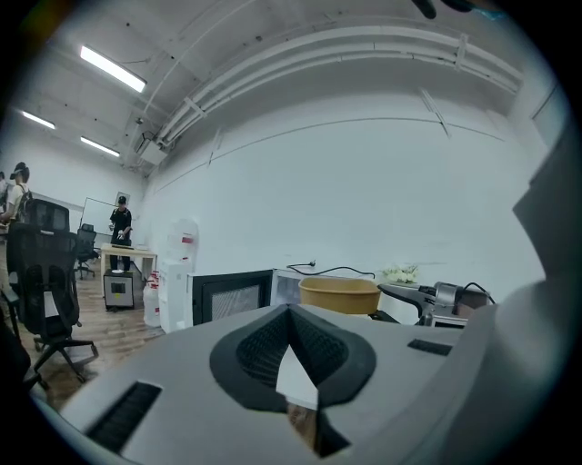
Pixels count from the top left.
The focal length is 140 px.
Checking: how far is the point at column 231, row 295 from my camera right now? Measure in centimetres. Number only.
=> 43.7
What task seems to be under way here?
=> The task isn't clear, but the gripper is pointed toward a yellowish-brown basin and other items by the wall.
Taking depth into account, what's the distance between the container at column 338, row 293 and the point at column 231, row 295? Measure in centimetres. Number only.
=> 38.3
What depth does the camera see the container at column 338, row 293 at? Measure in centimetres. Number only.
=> 21.9
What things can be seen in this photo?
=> Gripper, office chairs, yellowish-brown basin, desk, people, ceiling lights
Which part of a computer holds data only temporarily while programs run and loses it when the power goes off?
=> RAM
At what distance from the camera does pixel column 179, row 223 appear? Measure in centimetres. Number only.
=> 139.7
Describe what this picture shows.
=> A fisheye view past a dark gripper shows a white-walled room with a yellowish-brown basin nearby, and office chairs, a desk and people off to the left.
